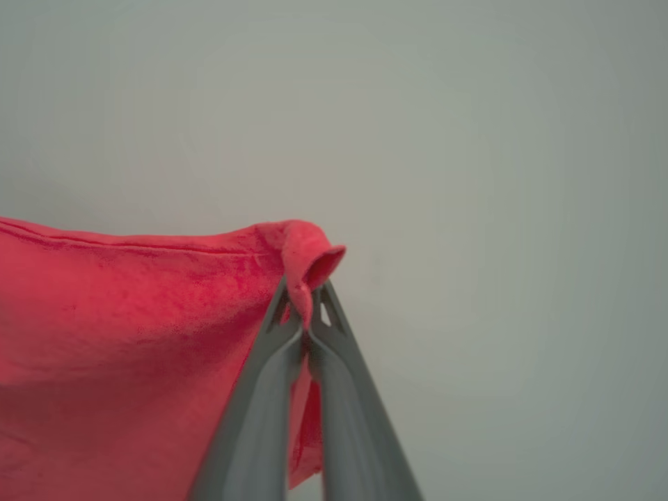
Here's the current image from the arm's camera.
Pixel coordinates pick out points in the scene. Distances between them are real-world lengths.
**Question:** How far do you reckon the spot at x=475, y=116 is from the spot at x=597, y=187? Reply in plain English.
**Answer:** Estimated: 12.4 cm.

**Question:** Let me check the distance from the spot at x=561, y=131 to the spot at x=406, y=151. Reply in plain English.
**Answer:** My estimate is 13.2 cm.

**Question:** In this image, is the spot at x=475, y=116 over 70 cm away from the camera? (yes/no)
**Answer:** No

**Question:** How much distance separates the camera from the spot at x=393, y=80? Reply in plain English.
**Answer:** Maybe 32.8 cm.

